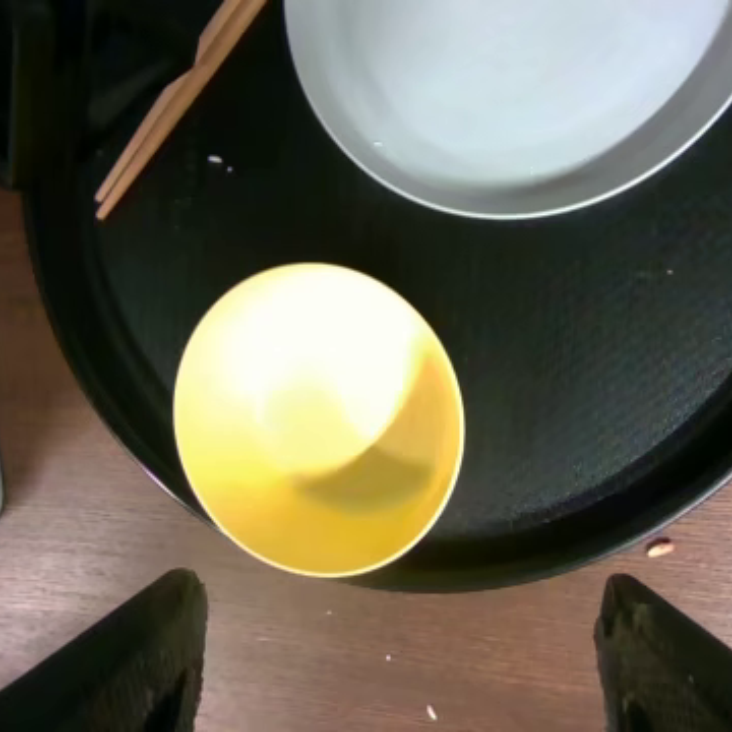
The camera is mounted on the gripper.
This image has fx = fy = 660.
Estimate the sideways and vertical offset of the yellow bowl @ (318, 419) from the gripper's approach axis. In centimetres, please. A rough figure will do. Left 4 cm, down 7 cm
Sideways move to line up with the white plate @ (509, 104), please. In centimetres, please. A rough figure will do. Right 4 cm
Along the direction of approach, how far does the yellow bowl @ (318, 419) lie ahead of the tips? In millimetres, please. Approx. 178 mm
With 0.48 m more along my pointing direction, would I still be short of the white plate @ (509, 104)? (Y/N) N
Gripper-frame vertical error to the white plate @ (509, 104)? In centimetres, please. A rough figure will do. Up 6 cm
